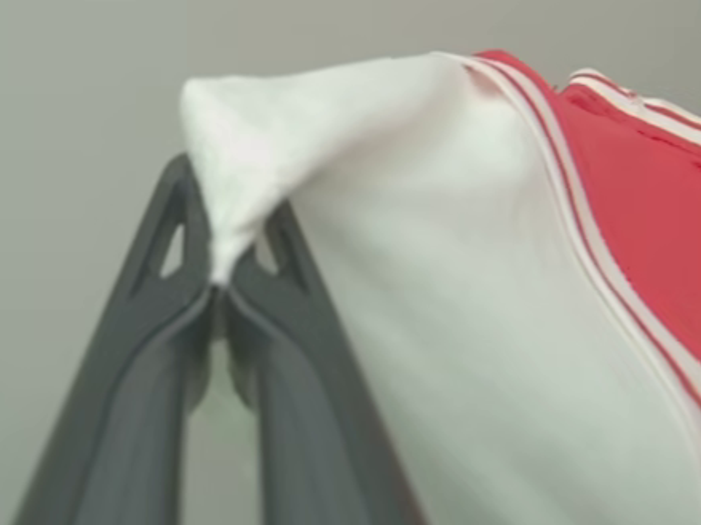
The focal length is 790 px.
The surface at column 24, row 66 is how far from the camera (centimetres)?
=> 31 centimetres
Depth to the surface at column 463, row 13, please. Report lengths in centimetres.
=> 39 centimetres
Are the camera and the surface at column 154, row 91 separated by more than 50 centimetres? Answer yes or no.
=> No
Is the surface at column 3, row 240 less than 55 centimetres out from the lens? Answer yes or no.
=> Yes
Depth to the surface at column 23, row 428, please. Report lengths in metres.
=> 0.39 metres
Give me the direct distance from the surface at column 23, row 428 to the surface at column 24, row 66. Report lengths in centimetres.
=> 19 centimetres
